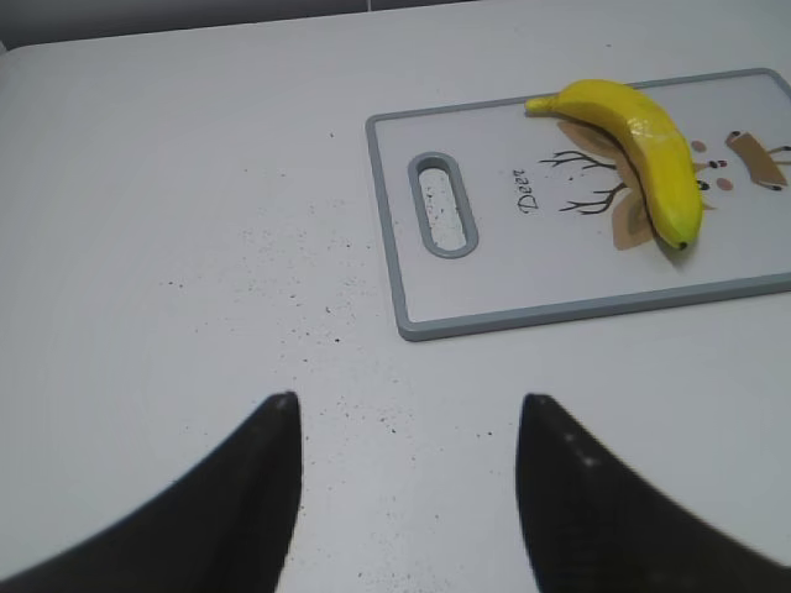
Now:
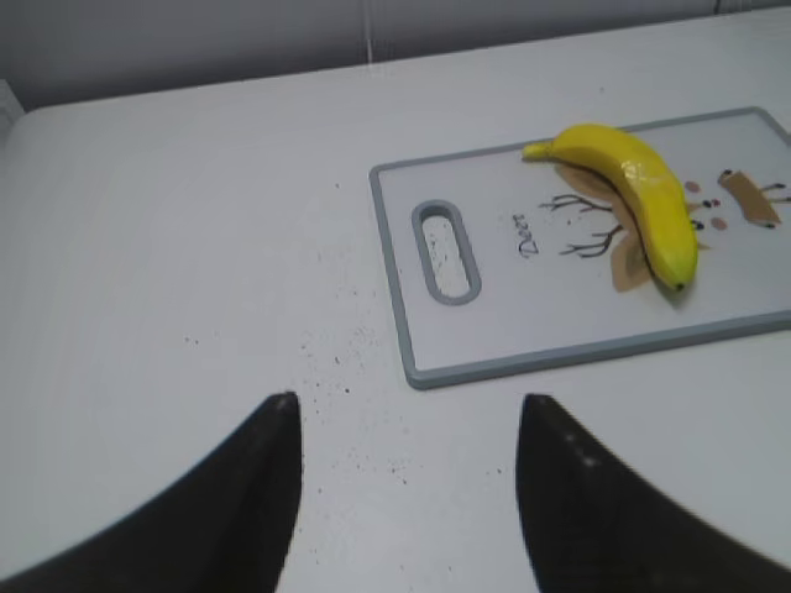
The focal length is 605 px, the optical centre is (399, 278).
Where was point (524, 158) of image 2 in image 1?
[527, 113]
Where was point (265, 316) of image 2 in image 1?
[253, 265]
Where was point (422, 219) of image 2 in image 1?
[418, 171]
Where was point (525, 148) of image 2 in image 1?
[528, 102]
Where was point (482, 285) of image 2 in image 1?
[479, 240]
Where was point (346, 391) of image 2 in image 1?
[337, 340]
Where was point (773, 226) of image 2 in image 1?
[779, 189]
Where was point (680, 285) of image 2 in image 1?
[683, 245]
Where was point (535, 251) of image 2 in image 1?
[535, 206]
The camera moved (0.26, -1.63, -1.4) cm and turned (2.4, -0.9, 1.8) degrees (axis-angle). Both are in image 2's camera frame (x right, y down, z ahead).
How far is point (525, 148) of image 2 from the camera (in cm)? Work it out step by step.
In image 1: (528, 102)
Lens distortion: small
Without the rotation = (528, 102) rotated by (-2.4, 0.9, -1.8) degrees = (531, 125)
Disparity in y = 125 - 148 = -23 px
Pixels from centre = 125 - 278 = -153 px
Depth = (focal length · move down - pixels from centre · move ahead) / disparity = (605 · (-1.63) - (-153) · (-1.4)) / (-23) = (-986.15 - 214.2) / (-23) = -1200.35 / (-23) = 52.2 cm
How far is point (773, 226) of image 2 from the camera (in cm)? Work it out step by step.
In image 1: (779, 189)
Lens distortion: small
Without the rotation = (779, 189) rotated by (-2.4, 0.9, -1.8) degrees = (788, 202)
Disparity in y = 202 - 226 = -24 px
Pixels from centre = 202 - 278 = -76 px
Depth = (focal length · move down - pixels from centre · move ahead) / disparity = (605 · (-1.63) - (-76) · (-1.4)) / (-24) = (-986.15 - 106.4) / (-24) = -1092.55 / (-24) = 45.5 cm
